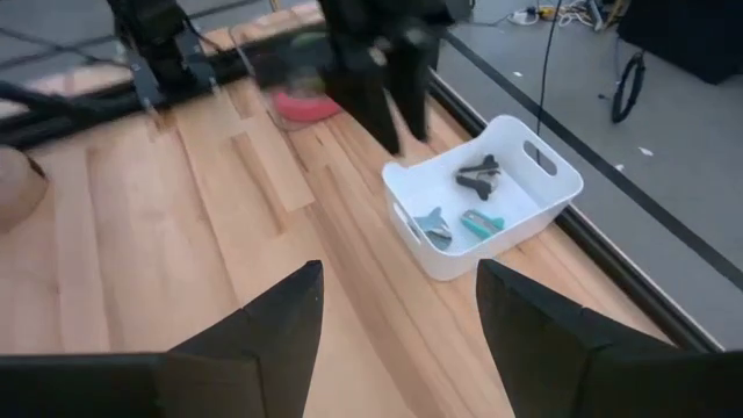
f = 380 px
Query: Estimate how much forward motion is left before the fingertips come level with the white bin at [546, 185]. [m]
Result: Looks like 0.350 m.
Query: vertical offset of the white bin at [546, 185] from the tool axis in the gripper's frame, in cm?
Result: Shift 7.7 cm down.
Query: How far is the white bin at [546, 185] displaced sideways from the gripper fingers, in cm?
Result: My estimate is 20.8 cm to the right.
